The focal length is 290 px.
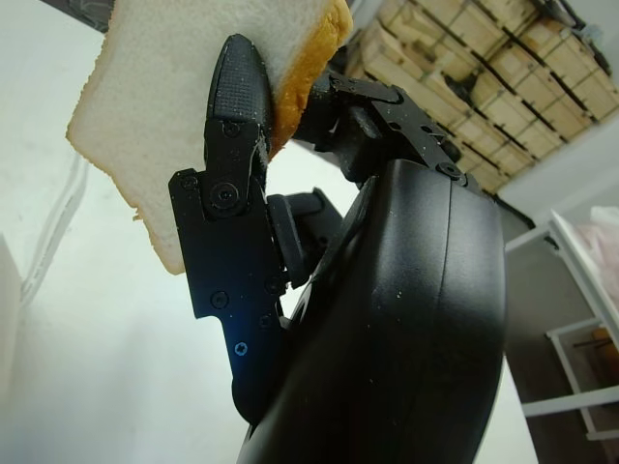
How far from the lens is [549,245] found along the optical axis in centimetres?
380.8

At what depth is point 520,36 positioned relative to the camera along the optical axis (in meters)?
2.547

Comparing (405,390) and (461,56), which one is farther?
(461,56)

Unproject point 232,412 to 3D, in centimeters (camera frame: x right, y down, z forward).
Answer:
(-5.5, 14.6, 23.1)

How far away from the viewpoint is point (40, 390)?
0.587 ft

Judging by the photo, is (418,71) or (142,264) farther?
(418,71)

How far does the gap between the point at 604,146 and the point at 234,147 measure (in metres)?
4.228

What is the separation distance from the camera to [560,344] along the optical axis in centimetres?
241.7

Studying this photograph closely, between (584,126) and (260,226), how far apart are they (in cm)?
403.6

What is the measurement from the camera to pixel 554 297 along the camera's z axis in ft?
9.743

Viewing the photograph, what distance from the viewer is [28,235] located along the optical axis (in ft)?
0.735

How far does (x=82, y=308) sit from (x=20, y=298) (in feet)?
0.126

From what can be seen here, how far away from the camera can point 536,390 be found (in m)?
1.971

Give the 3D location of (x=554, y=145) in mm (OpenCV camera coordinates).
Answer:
(2619, -859, 2974)

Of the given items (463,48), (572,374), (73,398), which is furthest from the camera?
(463,48)

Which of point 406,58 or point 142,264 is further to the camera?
point 406,58

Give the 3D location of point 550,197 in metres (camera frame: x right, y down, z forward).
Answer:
(2.859, -0.354, 3.310)

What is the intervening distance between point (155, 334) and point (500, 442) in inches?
17.49

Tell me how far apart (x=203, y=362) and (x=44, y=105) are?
0.998ft

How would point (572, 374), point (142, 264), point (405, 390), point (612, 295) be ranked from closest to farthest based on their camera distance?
point (405, 390)
point (142, 264)
point (612, 295)
point (572, 374)

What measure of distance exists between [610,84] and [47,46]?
3945 millimetres

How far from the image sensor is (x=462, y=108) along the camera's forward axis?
287.3 centimetres

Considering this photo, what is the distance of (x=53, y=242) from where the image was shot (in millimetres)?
231
